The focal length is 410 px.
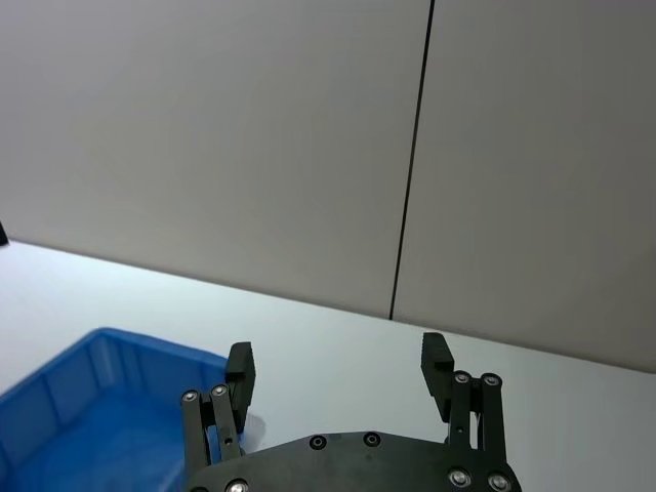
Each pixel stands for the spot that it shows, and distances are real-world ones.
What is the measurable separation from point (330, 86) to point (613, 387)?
47.9cm

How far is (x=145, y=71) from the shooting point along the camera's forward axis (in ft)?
1.783

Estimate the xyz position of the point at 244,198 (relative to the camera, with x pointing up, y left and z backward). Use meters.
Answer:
(0.068, 0.115, -0.572)

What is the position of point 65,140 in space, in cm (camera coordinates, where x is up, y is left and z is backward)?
(16.6, 40.9, -62.9)

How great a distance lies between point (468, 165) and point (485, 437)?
1.288 ft

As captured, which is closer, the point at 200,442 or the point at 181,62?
the point at 200,442

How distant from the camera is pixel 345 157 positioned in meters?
0.505

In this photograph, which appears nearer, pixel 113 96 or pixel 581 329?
pixel 581 329

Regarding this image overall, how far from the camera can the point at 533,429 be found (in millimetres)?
400

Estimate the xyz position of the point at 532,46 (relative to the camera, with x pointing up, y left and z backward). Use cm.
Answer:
(20.1, -20.8, -40.1)

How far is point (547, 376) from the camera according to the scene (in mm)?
473

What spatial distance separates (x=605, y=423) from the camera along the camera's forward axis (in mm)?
411

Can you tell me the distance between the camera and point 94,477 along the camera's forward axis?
0.334 meters

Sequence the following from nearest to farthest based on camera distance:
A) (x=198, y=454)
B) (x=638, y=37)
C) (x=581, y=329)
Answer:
(x=198, y=454) → (x=638, y=37) → (x=581, y=329)

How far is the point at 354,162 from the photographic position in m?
0.504

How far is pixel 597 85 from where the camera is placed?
39.6cm

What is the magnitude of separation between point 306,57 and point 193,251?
339 millimetres

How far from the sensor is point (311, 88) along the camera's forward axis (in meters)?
0.486

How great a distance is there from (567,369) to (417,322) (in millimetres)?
187

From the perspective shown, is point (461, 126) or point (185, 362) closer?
point (185, 362)

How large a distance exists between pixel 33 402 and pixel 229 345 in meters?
0.208

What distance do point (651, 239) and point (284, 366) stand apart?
0.429m

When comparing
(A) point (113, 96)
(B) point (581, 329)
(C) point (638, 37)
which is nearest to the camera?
(C) point (638, 37)
